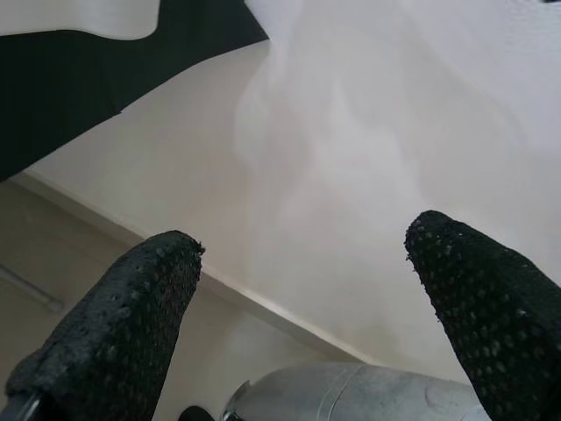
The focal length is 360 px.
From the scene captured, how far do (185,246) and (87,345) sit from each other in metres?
0.039

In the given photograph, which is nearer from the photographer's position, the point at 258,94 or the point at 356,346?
the point at 258,94

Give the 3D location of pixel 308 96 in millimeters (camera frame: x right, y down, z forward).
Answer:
(31, -144, 457)

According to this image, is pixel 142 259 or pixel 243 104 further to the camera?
pixel 243 104

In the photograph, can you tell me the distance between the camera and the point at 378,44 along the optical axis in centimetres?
39.1

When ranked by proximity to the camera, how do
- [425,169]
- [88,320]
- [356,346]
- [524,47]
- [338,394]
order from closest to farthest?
[88,320]
[338,394]
[524,47]
[425,169]
[356,346]

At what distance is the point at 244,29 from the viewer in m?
0.408

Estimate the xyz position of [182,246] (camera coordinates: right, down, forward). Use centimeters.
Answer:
(-2.6, 0.9, 9.0)

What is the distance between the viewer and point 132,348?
0.064 meters

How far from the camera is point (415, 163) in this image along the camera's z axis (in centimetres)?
45.5

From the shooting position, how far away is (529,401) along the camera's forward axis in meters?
0.061

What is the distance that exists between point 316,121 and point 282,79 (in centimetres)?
6.9

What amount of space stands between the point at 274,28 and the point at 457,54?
205 mm

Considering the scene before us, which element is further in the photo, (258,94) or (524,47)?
(258,94)

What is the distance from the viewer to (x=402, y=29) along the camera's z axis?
1.224 ft

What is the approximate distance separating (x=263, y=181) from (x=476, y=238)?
0.499m

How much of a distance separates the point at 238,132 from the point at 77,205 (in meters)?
0.539

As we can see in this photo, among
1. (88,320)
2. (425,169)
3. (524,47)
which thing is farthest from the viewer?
(425,169)

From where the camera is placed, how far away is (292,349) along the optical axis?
0.887m

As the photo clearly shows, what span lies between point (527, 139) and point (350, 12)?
0.234 meters

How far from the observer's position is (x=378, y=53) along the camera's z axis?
1.300 feet

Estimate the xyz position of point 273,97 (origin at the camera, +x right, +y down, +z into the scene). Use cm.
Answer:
(-1.5, -14.9, 47.6)

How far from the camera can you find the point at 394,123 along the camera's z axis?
1.430ft
